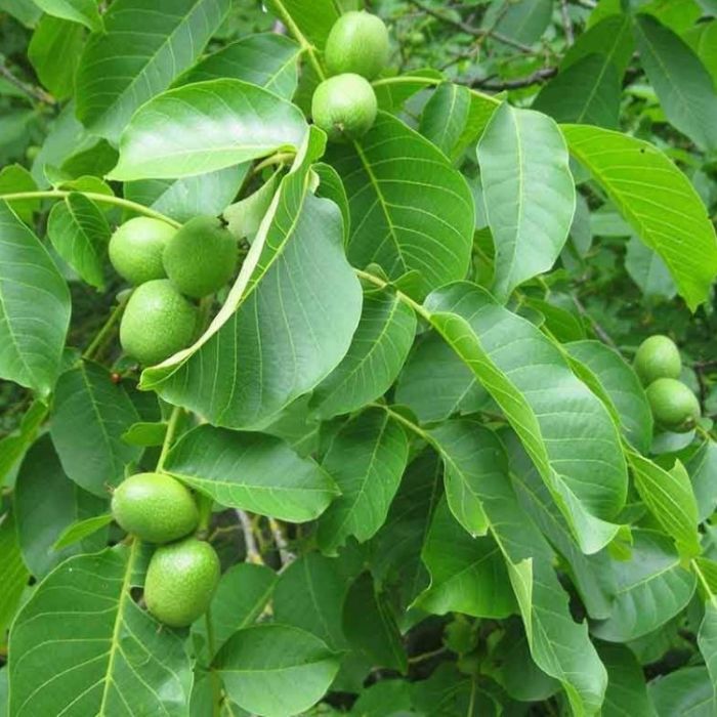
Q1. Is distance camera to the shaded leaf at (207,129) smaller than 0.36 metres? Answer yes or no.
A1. no

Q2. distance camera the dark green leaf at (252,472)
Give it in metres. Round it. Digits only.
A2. 0.78

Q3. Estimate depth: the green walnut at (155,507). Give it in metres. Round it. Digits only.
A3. 0.75

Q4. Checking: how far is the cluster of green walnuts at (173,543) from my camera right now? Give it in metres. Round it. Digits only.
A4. 0.77

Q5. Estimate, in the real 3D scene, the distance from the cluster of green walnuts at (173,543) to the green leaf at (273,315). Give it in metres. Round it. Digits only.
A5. 0.13

